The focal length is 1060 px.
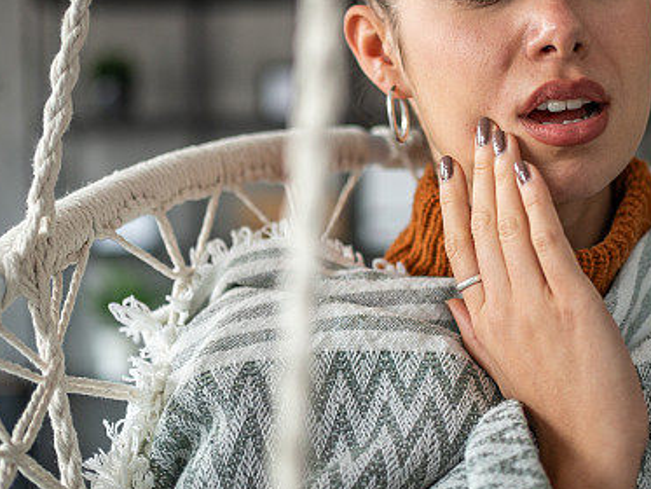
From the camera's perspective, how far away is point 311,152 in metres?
0.40

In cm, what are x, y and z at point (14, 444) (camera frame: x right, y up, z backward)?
(-19, -12, -66)

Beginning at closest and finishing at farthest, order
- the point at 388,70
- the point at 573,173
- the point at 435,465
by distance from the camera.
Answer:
the point at 435,465 < the point at 573,173 < the point at 388,70

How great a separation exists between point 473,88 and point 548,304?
190mm

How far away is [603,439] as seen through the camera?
2.26 feet

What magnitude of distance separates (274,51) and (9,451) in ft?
11.7

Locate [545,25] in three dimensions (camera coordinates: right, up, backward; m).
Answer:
(0.16, 0.16, -0.79)

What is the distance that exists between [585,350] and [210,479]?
27 cm

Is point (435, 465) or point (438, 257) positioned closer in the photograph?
point (435, 465)

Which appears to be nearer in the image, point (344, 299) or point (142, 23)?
point (344, 299)

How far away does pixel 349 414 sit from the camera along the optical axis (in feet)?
2.35

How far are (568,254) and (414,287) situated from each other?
12 centimetres

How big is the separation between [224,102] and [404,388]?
3.48 metres

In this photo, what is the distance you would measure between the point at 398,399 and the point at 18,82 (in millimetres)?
3633

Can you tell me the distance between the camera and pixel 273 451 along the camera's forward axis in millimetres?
714

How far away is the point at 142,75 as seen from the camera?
13.4ft

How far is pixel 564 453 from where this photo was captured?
702mm

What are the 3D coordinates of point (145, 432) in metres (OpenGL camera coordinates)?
(-0.13, -0.14, -0.79)

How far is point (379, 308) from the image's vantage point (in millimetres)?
794

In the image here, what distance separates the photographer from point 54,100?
67cm

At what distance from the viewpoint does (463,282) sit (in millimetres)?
811

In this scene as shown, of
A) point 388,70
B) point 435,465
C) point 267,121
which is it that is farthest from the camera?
point 267,121

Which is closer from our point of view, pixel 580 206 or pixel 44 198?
pixel 44 198
